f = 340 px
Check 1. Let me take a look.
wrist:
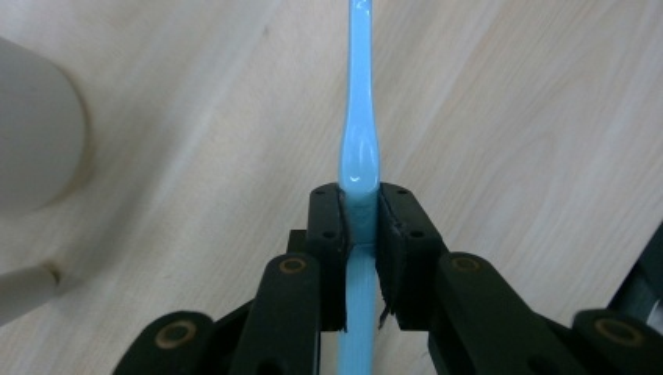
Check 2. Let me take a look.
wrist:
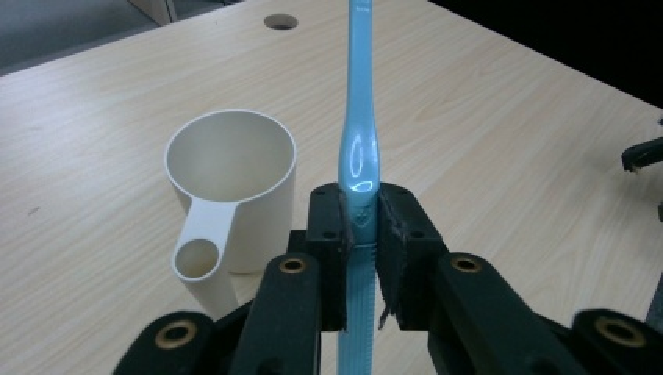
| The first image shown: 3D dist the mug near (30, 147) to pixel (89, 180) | 3 cm |
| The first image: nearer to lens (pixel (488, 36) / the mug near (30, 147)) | the mug near (30, 147) |
